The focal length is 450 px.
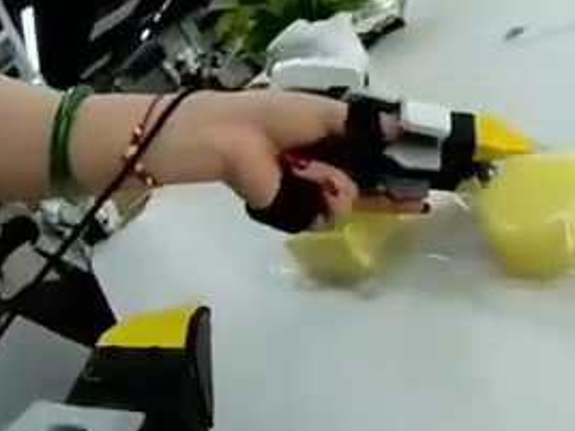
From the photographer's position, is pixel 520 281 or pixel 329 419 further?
pixel 329 419

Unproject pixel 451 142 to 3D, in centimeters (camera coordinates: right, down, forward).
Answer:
(10.3, -4.5, 27.0)

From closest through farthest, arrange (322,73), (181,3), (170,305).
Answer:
(322,73)
(170,305)
(181,3)

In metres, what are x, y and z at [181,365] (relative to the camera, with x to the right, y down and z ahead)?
(-0.024, 0.033, 0.093)

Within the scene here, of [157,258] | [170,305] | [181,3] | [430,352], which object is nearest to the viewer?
[430,352]

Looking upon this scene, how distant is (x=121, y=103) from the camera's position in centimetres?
26.9

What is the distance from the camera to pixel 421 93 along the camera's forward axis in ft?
1.88

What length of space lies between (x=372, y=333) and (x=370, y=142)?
0.423ft

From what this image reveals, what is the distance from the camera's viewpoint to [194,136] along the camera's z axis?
0.26 meters

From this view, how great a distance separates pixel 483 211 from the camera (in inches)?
10.00

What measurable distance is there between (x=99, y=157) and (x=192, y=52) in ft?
20.14

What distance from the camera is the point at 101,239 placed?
1.36 m

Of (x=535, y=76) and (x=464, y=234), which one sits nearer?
(x=464, y=234)

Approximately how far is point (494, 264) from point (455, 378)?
0.08 metres

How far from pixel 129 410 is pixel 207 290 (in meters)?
0.47

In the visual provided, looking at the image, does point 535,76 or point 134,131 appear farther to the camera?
point 535,76

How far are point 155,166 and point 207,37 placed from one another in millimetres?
6131

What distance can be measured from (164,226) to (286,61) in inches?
27.90

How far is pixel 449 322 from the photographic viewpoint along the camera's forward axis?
257 millimetres

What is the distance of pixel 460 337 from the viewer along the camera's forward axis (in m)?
0.24

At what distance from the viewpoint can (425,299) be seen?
28.8cm

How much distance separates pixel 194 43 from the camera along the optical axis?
585.3 cm

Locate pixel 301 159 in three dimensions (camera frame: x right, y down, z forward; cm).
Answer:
(0.9, -3.4, 27.9)
